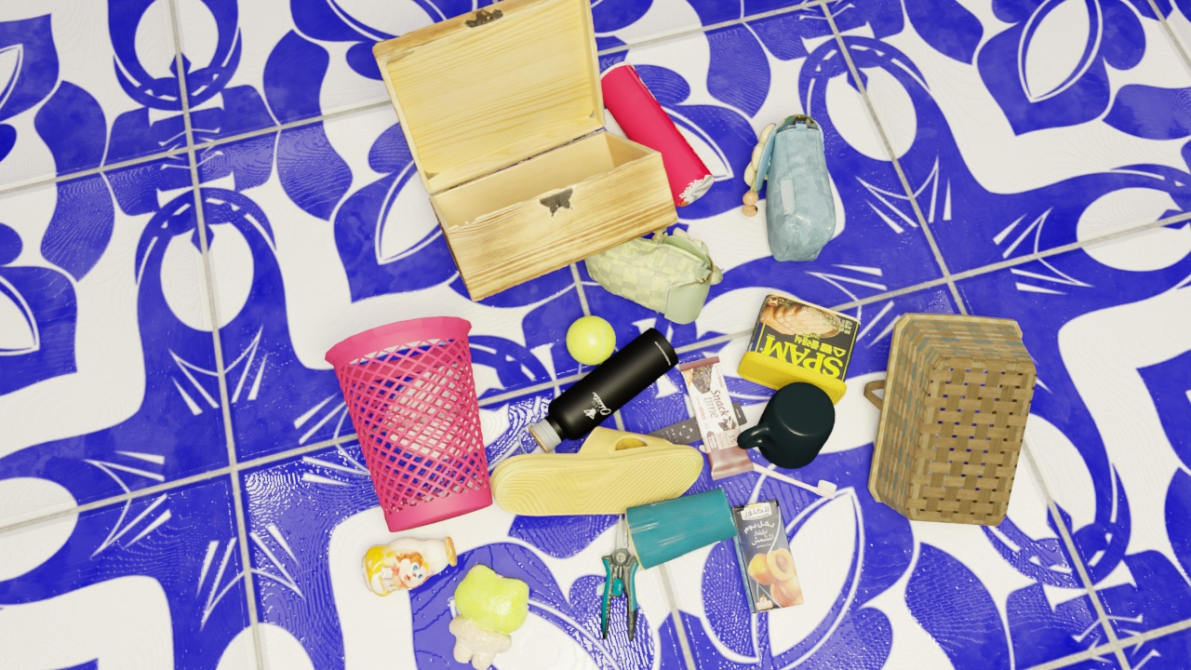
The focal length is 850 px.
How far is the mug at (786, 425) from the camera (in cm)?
106.6
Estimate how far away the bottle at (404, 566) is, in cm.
103.6
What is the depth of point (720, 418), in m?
1.10
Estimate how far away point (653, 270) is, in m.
1.09
